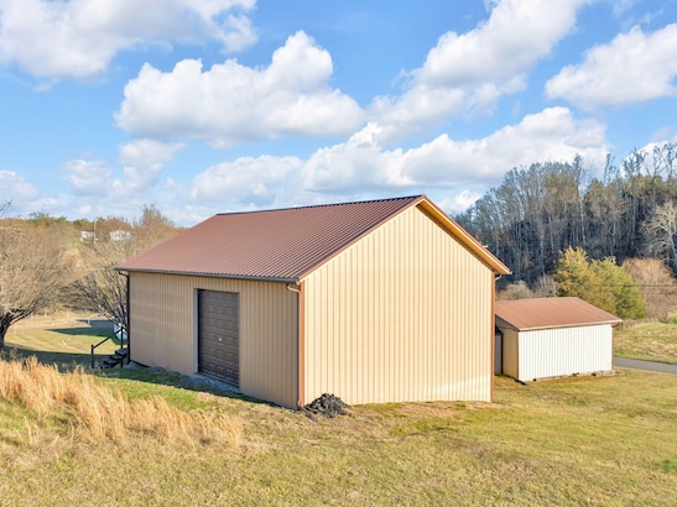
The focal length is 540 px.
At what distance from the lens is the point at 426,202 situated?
13357 mm

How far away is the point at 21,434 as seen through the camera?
25.4 feet

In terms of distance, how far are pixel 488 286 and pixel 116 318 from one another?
81.2 feet

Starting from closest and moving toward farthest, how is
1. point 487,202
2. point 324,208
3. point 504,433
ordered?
1. point 504,433
2. point 324,208
3. point 487,202

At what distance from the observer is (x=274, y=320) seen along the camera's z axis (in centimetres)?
1217

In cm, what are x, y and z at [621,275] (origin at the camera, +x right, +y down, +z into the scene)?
(1923, 147, 3627)

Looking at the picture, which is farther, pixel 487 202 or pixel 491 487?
pixel 487 202

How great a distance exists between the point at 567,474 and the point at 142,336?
1473 centimetres

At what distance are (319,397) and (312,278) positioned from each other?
2.56 m

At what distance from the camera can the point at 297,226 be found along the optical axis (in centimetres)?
1543

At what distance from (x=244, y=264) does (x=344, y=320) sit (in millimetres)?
3124

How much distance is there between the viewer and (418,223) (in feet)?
44.5

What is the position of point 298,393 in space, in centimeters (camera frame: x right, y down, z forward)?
(-84, 297, 1142)

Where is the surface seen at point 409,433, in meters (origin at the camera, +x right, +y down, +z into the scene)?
(1.27, 3.24, 9.65)

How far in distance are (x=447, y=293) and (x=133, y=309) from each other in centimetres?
1120

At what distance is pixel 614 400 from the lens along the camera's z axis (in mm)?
17217

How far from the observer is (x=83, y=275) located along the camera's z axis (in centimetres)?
3507

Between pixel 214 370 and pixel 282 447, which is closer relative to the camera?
pixel 282 447

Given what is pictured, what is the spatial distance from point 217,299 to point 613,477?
10133 millimetres

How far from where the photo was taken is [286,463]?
730 cm

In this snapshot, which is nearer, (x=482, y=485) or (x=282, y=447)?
(x=482, y=485)

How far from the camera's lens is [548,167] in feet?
246

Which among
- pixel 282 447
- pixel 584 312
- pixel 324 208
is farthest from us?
pixel 584 312
